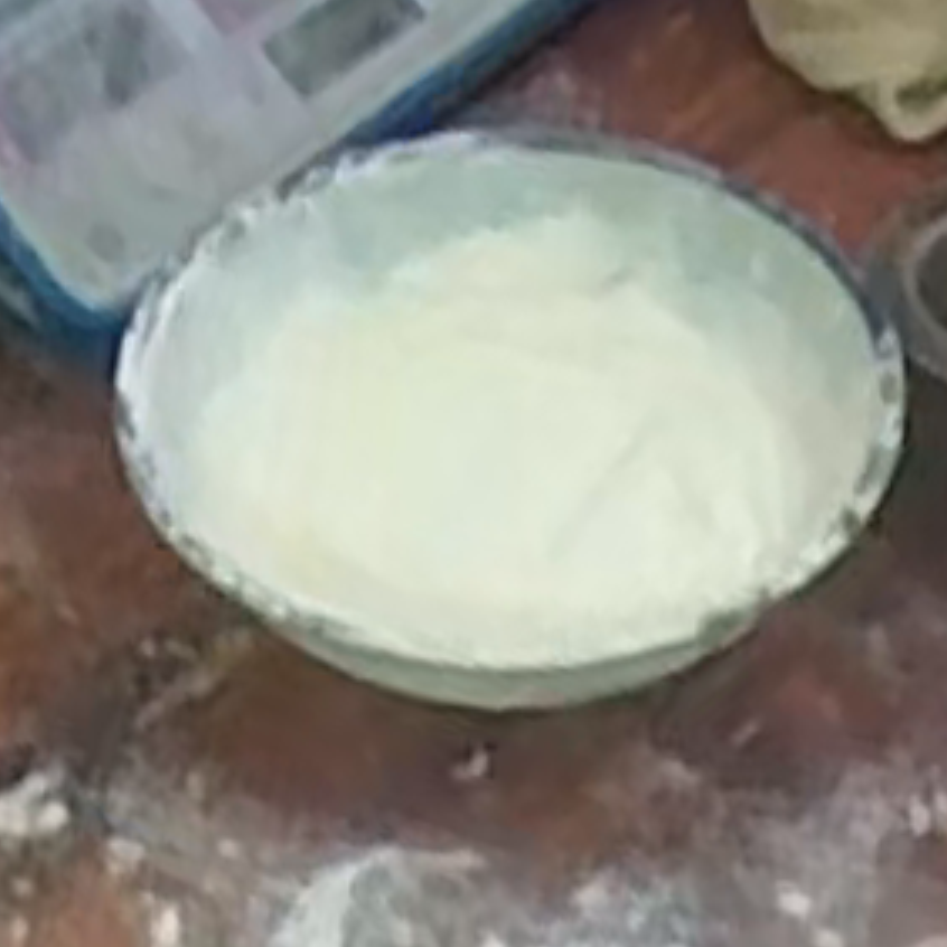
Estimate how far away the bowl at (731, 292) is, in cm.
59.0
